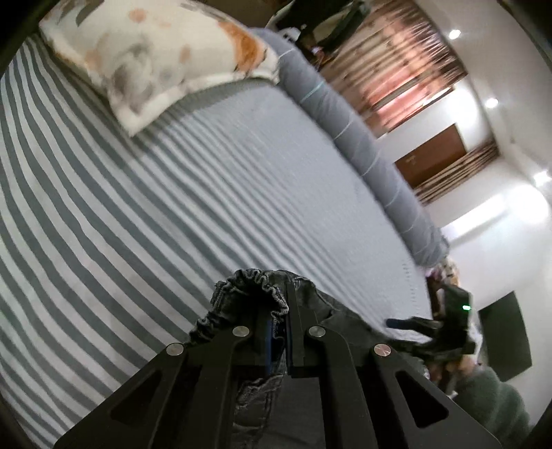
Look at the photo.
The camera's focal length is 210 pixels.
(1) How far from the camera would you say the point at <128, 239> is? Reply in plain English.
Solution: Around 12cm.
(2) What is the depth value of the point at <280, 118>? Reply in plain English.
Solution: The depth is 44cm.
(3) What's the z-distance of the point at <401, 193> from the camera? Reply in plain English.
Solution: 85cm.
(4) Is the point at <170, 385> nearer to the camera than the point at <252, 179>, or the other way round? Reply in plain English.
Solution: The nearer one is the point at <170, 385>.
